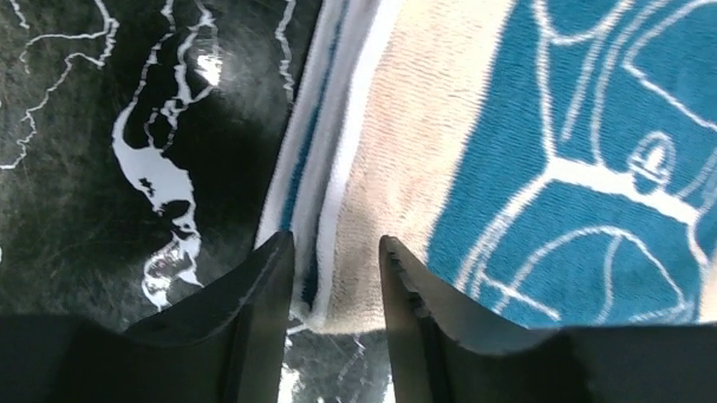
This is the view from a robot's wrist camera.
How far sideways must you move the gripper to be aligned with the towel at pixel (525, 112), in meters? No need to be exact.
right 0.07
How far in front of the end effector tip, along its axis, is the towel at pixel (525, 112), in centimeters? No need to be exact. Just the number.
5
